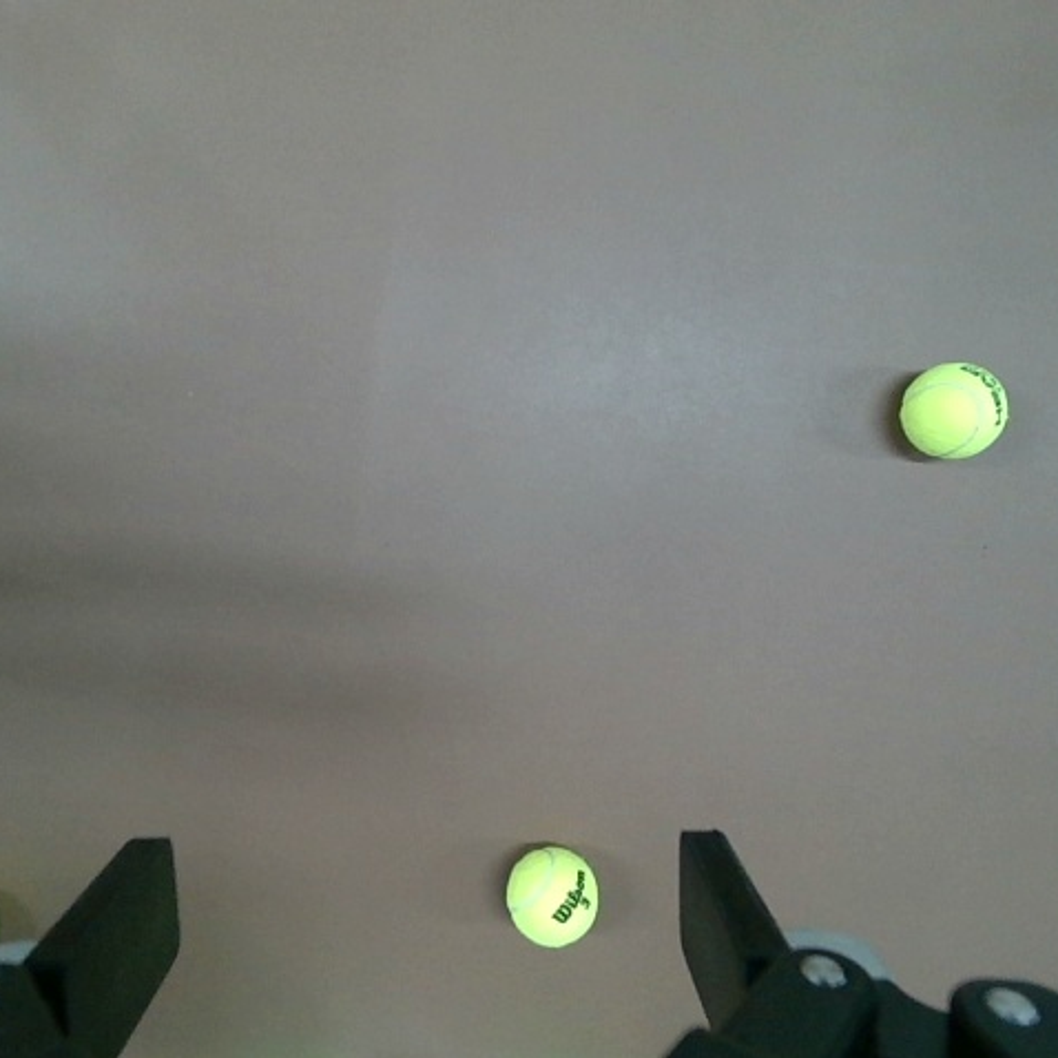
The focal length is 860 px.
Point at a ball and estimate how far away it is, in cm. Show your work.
Pixel: (955, 403)
Opposite edges: (955, 364), (955, 459)
Apparent span = 459 - 364 = 95 px
Physical span ~ 6.5 cm
Distance from the camera = focal length * physical span / apparent span = 860 * 6.5 / 95 = 58.8 cm
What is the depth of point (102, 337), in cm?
63.1
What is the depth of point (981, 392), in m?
0.572
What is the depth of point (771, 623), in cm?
64.9
